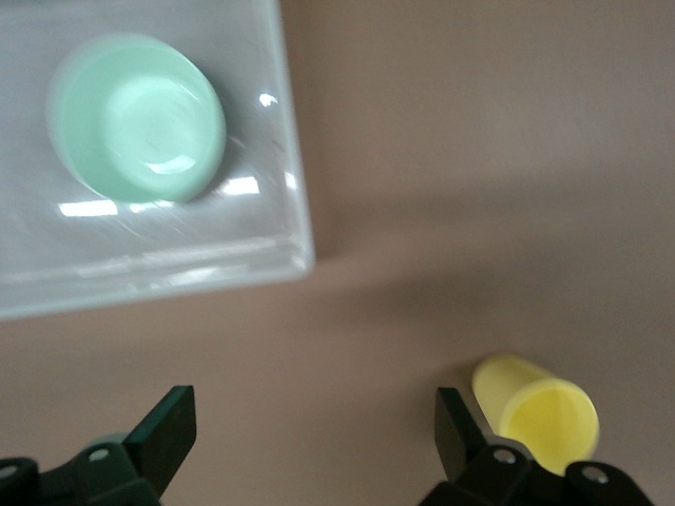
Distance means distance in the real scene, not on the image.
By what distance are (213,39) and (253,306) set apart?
225 mm

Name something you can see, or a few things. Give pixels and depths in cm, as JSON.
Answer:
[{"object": "bowl", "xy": [138, 116], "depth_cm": 33.5}, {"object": "cup", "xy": [538, 411], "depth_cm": 35.1}]

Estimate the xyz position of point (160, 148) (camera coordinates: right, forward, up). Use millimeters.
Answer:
(-151, 341, 92)

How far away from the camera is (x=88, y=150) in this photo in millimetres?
330

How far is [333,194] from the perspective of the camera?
353 mm

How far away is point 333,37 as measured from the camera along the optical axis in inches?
13.17

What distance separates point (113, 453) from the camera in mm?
106

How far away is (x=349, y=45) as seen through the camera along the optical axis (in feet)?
1.10

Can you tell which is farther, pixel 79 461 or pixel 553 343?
pixel 553 343

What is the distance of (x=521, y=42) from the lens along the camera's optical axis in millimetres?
343

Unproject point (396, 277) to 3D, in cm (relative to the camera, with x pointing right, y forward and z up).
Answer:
(4.9, 36.7, -1.8)

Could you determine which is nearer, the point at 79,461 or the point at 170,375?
the point at 79,461

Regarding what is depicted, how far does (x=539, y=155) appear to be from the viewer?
0.36m

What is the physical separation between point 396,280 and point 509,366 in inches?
4.72

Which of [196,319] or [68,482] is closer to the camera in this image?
[68,482]

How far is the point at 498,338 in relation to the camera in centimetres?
38.1

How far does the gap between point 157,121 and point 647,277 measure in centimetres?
46.0

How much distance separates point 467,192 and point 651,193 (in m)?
0.17
